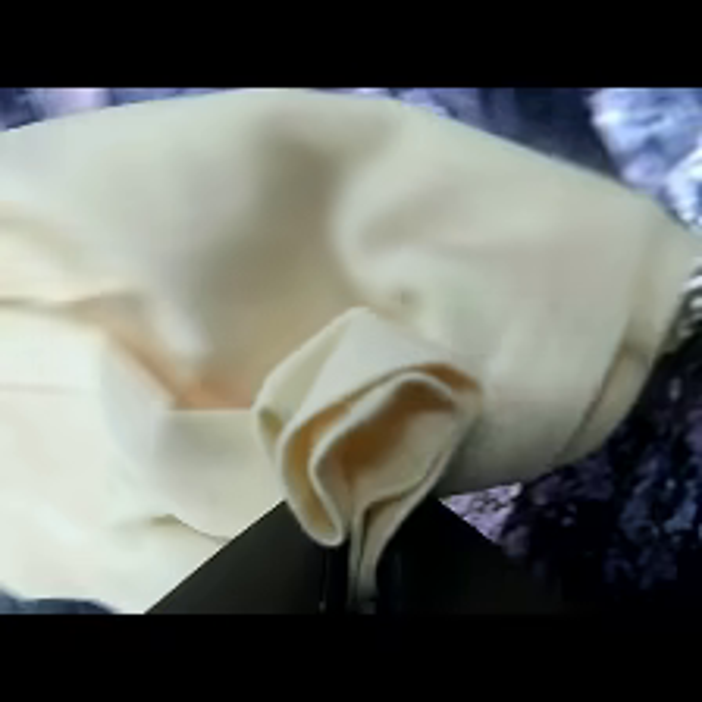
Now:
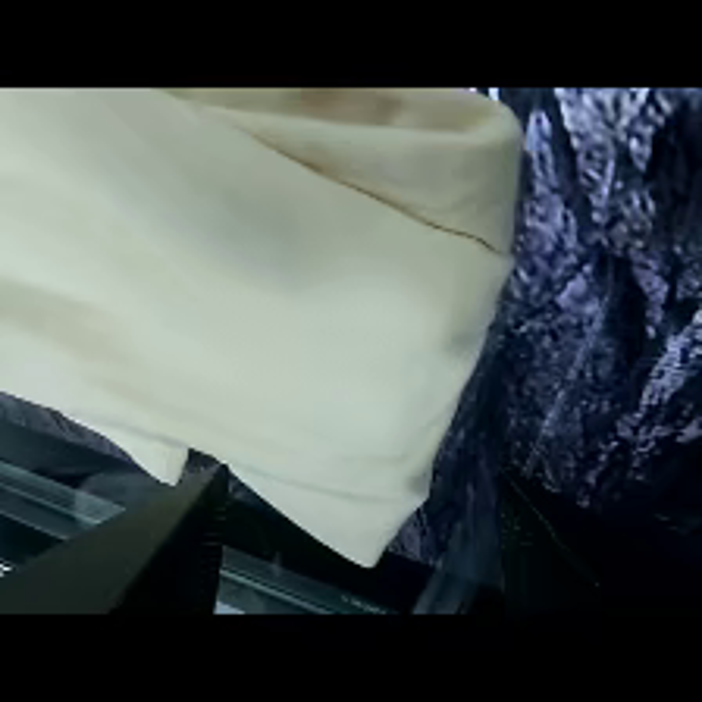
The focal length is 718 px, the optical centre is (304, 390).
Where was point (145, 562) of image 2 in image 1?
on the gripper
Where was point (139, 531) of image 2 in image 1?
on the gripper
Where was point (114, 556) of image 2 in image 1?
on the gripper
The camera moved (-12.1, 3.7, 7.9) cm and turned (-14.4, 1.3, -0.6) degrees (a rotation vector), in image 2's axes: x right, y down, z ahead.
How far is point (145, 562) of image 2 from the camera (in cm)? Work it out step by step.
Match in image 1: it moves with the camera, so can't triangulate
Depth: about 13.0 cm
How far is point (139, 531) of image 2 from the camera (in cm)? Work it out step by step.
Match in image 1: it moves with the camera, so can't triangulate
Depth: about 13.5 cm
